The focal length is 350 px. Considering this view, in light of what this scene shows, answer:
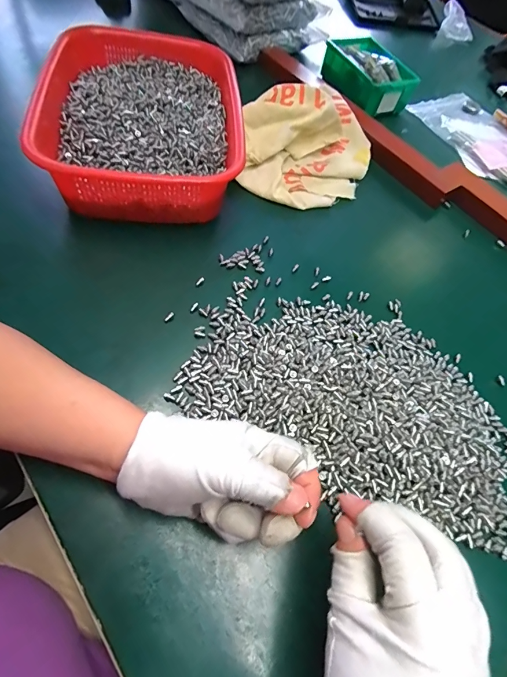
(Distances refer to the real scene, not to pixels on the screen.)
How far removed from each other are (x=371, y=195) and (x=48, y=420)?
1.471 ft

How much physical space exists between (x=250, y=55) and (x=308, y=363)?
574 millimetres

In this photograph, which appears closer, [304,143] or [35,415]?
[35,415]

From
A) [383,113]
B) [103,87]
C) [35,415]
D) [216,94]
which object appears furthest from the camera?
[383,113]

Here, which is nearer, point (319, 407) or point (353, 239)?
point (319, 407)

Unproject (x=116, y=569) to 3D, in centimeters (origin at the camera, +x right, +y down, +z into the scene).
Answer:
(-9.0, 15.0, 23.0)

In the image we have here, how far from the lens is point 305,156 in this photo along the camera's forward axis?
0.484 metres

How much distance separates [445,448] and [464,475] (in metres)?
0.024

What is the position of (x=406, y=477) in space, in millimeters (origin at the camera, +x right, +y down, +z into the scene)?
(120, 109, 277)

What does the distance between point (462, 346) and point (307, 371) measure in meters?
0.177

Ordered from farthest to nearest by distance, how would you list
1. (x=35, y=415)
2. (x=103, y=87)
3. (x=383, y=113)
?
(x=383, y=113)
(x=103, y=87)
(x=35, y=415)

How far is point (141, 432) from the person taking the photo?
20.8 cm

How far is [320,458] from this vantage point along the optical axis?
282 millimetres

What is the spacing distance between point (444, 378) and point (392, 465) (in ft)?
0.374

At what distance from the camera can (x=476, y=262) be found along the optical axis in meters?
0.443

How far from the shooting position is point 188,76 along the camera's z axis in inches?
18.55

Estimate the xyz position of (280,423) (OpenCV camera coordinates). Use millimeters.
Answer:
(23, 69, 289)

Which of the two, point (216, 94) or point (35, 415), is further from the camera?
point (216, 94)

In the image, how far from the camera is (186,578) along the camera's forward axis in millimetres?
235

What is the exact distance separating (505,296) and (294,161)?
31.2 cm

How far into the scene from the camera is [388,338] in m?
0.357

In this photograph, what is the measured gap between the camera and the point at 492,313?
0.397 meters

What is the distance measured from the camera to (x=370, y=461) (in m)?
0.279
